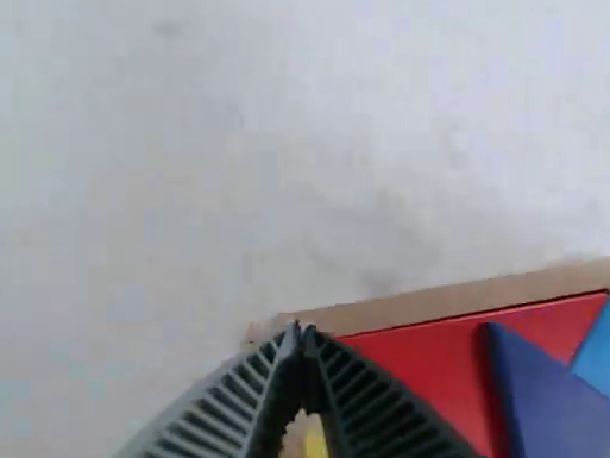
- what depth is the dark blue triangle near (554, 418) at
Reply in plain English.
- The dark blue triangle near (554, 418) lies at roughly 137 mm from the camera.
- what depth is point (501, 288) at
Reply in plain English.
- Point (501, 288) lies at roughly 151 mm from the camera.
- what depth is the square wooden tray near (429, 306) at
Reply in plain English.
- The square wooden tray near (429, 306) lies at roughly 148 mm from the camera.
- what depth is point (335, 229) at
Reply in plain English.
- Point (335, 229) lies at roughly 162 mm from the camera.
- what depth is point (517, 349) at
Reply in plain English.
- Point (517, 349) lies at roughly 142 mm from the camera.
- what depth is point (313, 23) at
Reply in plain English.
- Point (313, 23) lies at roughly 179 mm from the camera.
